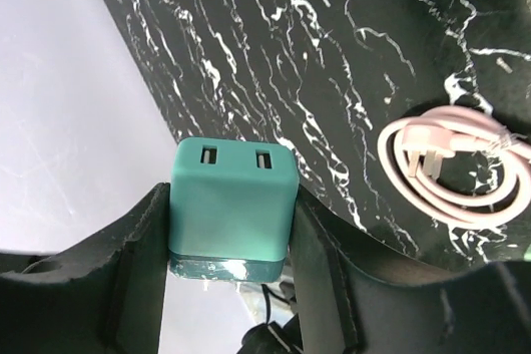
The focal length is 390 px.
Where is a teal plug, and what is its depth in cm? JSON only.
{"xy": [234, 188], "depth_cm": 12.1}
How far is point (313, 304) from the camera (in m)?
0.101
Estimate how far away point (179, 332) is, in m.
0.767
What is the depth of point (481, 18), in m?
0.237
